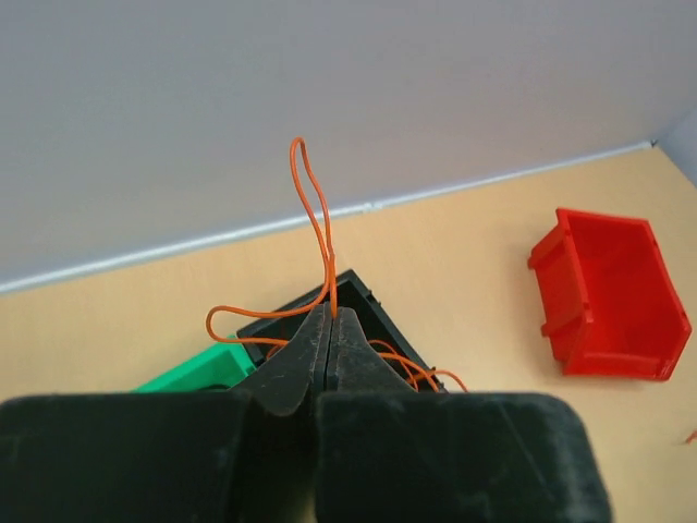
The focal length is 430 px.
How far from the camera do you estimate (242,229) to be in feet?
1.57

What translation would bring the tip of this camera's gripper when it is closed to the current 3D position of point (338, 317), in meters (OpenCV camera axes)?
(0.002, -0.001, -0.023)

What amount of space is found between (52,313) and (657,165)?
853mm

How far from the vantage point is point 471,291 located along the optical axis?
1.638 feet

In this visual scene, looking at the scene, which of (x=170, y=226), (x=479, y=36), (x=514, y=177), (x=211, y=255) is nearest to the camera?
(x=479, y=36)

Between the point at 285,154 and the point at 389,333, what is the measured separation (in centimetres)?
19.4

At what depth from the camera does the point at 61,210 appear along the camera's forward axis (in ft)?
1.17

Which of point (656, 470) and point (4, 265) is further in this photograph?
point (656, 470)

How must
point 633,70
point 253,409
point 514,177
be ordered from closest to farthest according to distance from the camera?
1. point 253,409
2. point 633,70
3. point 514,177

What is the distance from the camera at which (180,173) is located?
37.4 cm

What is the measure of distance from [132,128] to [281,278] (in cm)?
20.7

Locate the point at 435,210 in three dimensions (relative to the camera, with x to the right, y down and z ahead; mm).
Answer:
(107, -73, 549)

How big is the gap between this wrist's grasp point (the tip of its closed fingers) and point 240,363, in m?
0.21

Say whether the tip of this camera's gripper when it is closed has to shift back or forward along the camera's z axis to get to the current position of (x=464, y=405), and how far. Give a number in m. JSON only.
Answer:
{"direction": "back", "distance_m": 0.116}

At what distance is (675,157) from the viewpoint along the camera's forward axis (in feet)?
2.33

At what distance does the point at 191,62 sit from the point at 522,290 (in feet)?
1.38

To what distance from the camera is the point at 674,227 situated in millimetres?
617

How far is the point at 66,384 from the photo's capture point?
37.4 cm

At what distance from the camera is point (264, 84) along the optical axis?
325 mm

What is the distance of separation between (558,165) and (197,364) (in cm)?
57.7

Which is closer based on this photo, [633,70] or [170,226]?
[170,226]

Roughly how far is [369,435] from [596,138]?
72.0 centimetres

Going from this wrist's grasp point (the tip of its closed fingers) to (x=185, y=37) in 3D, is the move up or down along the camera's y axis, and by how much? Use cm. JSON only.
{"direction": "up", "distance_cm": 16.4}

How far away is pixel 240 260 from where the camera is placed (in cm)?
46.4

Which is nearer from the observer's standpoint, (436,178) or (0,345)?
(0,345)

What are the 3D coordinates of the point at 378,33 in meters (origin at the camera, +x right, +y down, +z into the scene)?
(0.021, -0.179, 0.323)

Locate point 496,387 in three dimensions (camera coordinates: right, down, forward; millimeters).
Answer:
(152, 126, 446)
